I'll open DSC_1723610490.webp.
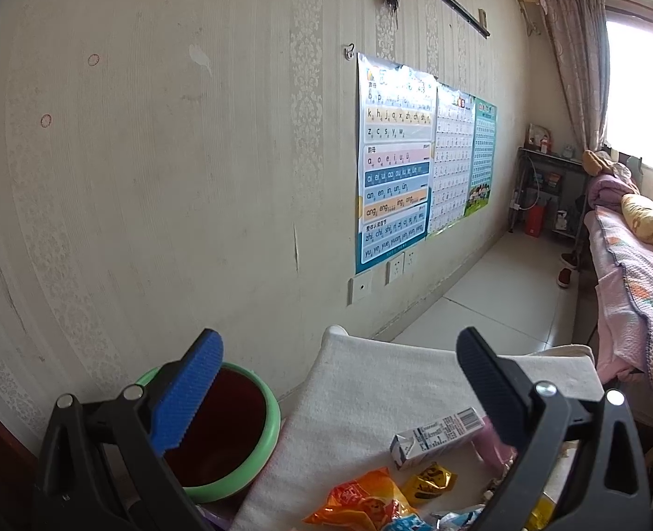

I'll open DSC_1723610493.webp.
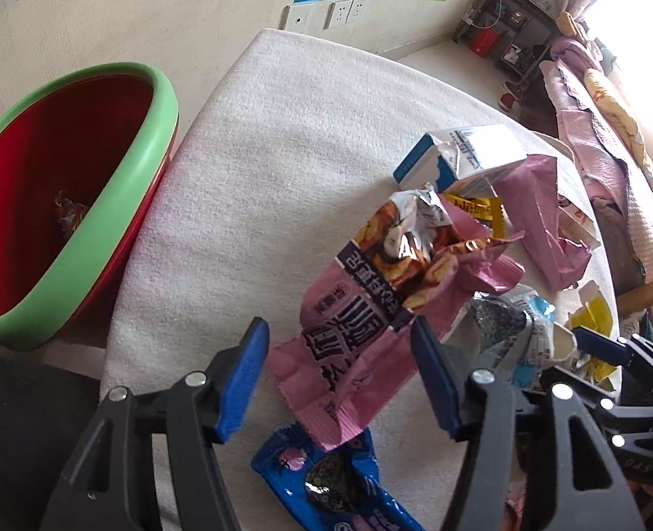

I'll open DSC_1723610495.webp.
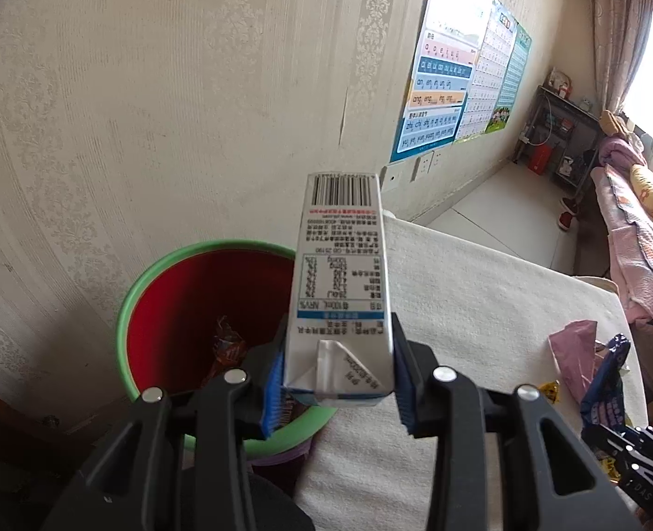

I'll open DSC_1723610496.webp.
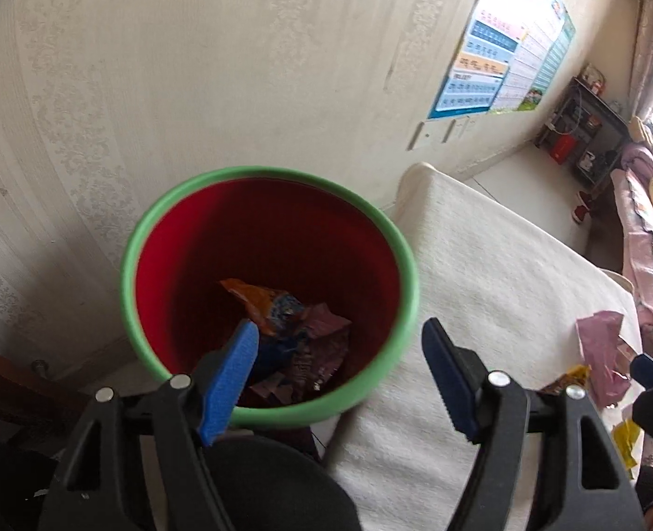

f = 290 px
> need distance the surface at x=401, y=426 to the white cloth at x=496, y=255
9.3 inches
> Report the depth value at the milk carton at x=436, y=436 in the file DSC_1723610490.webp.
10.7 inches
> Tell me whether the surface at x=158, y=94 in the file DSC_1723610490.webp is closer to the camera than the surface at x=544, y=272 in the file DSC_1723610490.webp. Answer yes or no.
yes
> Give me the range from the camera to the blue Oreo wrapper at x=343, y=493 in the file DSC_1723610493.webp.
4.6 inches
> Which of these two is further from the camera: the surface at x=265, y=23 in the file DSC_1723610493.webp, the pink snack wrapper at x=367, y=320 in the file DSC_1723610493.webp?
the surface at x=265, y=23 in the file DSC_1723610493.webp
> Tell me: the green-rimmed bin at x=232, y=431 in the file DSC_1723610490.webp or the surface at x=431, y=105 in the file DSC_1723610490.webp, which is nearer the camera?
the green-rimmed bin at x=232, y=431 in the file DSC_1723610490.webp
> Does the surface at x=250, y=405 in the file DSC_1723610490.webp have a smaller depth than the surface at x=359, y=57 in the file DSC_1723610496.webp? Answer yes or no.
no
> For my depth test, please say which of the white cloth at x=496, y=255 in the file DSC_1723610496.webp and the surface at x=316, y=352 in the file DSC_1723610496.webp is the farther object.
the surface at x=316, y=352 in the file DSC_1723610496.webp
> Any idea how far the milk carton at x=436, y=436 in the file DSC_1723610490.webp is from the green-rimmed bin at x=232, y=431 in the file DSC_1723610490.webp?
14.6 inches
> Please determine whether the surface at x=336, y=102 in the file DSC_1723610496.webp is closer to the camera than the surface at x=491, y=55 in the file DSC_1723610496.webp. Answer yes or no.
yes
